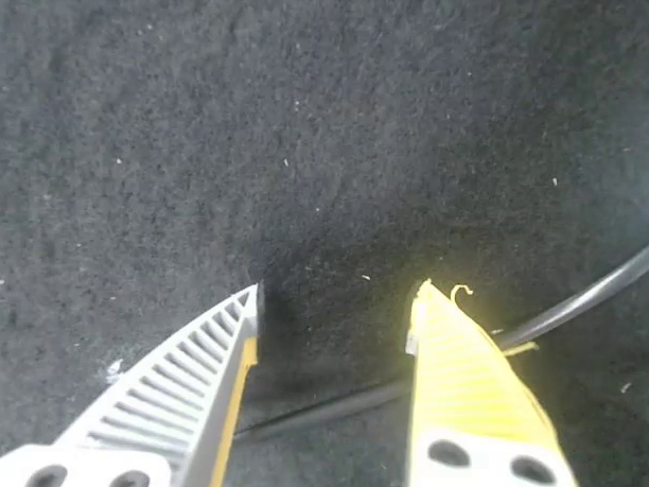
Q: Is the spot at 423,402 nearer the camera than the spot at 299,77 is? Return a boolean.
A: true
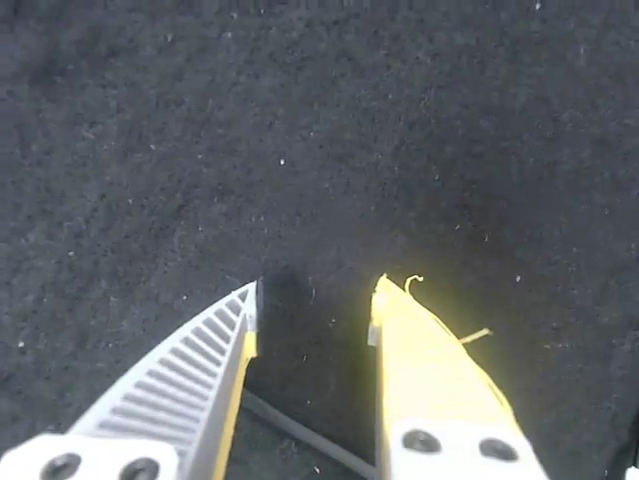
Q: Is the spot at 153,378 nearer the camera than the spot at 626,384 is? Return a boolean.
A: true
